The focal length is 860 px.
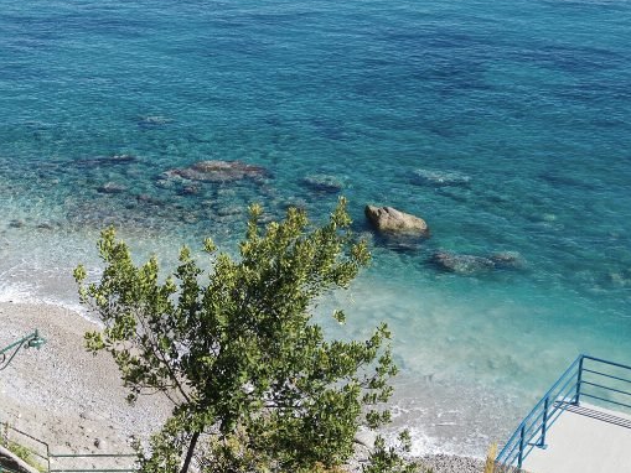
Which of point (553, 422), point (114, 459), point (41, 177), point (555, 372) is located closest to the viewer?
point (553, 422)

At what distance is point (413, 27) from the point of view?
2678 inches

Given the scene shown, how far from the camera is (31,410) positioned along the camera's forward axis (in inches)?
975

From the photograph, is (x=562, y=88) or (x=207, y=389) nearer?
(x=207, y=389)

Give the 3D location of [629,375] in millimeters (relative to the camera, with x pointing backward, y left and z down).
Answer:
(-29497, -10362, 4596)

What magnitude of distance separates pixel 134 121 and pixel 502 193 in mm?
21149

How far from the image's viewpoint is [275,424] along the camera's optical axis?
44.8ft

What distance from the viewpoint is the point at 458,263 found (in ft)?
115

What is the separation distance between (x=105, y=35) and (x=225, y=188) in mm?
31870

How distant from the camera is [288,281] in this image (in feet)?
44.6

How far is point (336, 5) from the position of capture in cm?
7614

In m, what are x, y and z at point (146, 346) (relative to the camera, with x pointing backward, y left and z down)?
(-14.45, 2.85, 1.85)

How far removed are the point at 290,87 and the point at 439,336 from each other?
2823cm

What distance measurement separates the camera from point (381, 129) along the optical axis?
48.5 metres

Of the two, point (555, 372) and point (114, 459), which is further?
point (555, 372)

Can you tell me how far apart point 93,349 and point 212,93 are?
4067cm

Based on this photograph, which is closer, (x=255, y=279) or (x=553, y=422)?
(x=255, y=279)

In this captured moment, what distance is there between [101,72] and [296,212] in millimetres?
46753

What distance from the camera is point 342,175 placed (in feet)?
140

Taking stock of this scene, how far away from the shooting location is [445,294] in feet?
109

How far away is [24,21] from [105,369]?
5104 cm

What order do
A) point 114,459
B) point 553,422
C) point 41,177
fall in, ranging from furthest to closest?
point 41,177
point 114,459
point 553,422

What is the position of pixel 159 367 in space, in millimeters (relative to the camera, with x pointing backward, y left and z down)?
(-14416, 2631, 2200)
